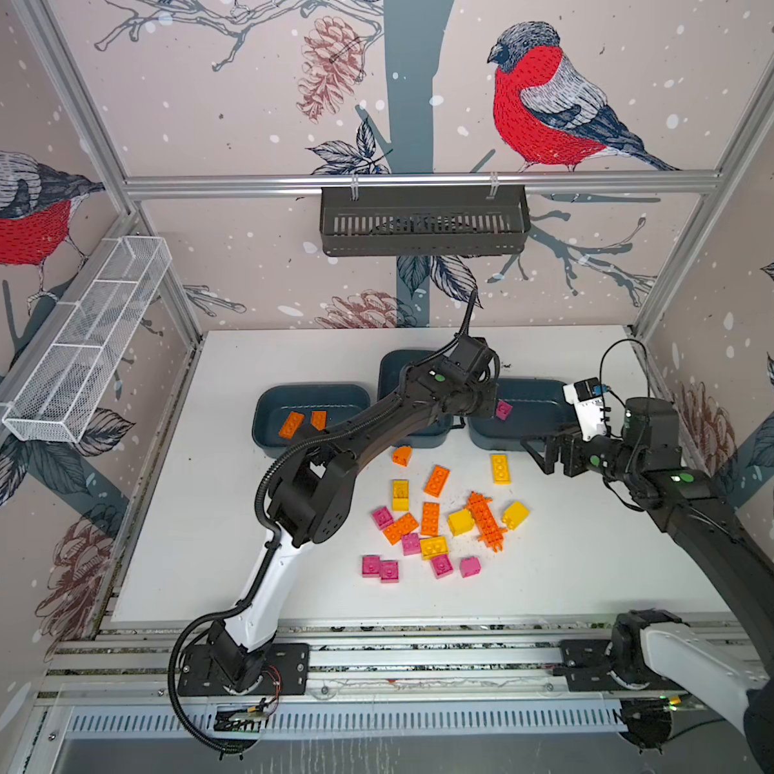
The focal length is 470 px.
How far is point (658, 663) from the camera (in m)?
0.614
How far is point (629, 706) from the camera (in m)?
0.716
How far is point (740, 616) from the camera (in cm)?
47.2
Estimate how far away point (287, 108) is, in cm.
88.6
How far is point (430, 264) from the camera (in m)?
1.154
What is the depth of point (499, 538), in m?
0.874
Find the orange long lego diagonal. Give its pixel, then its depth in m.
(406, 524), 0.897 m
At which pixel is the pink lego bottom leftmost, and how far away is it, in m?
(371, 565), 0.843 m
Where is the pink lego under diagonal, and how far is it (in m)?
(411, 541), 0.872 m
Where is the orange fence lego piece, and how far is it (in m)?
(492, 532), 0.881 m
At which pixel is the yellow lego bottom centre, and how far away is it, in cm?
(433, 547), 87.1 cm
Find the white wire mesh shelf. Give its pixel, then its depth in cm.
(55, 402), 71.3 cm
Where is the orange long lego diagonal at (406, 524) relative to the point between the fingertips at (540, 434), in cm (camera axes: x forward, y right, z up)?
8.0, -23.1, -18.2
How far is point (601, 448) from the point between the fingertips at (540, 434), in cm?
13.0
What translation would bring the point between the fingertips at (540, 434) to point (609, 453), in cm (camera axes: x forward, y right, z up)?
-13.2, 6.1, -1.0
